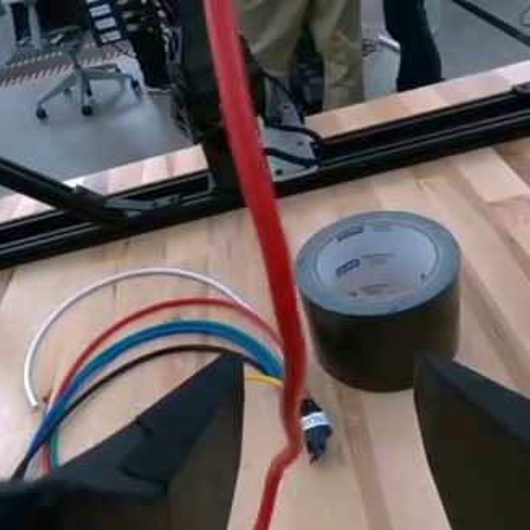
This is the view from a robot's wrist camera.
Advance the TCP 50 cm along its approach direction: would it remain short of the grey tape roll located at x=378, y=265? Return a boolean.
False
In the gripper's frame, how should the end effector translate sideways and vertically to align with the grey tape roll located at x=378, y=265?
5.9 cm right; 6.3 cm down.
